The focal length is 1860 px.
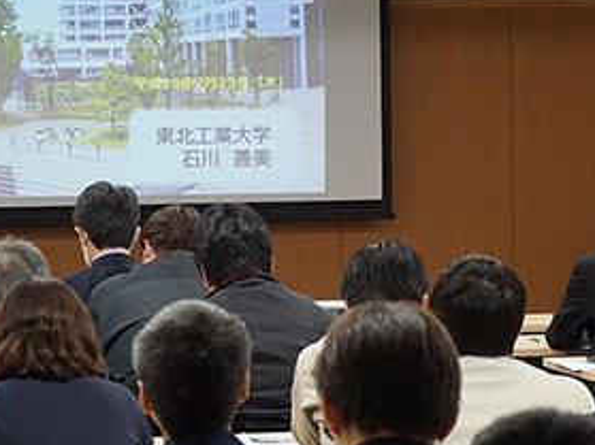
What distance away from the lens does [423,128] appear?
11.3 m

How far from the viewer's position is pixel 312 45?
10917 millimetres

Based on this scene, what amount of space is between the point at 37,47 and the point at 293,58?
147 centimetres

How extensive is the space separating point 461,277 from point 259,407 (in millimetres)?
1180

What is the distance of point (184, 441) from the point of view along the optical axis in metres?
3.09

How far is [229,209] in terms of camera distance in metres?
5.96

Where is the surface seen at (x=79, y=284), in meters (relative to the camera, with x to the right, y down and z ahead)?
(-0.82, 0.23, 7.08)

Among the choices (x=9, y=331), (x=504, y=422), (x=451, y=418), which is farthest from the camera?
(x=9, y=331)

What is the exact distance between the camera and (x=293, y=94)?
430 inches

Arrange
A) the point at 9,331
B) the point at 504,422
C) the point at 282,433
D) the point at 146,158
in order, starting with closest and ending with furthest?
the point at 504,422, the point at 9,331, the point at 282,433, the point at 146,158

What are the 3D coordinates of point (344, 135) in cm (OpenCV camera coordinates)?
(28, -51, 1095)

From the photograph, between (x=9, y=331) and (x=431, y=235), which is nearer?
(x=9, y=331)

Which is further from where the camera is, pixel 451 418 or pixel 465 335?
pixel 465 335

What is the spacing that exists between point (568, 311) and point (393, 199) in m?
4.48

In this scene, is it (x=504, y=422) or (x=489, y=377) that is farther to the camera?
(x=489, y=377)

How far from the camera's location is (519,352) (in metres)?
7.01

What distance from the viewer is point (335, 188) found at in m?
11.0

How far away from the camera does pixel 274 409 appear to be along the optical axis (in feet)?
17.3

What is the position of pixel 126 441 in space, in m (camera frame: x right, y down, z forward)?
(-0.35, 0.45, 3.85)

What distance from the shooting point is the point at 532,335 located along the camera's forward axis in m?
7.63

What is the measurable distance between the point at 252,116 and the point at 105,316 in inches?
191

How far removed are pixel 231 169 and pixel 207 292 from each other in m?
4.90

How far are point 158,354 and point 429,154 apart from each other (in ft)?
27.2
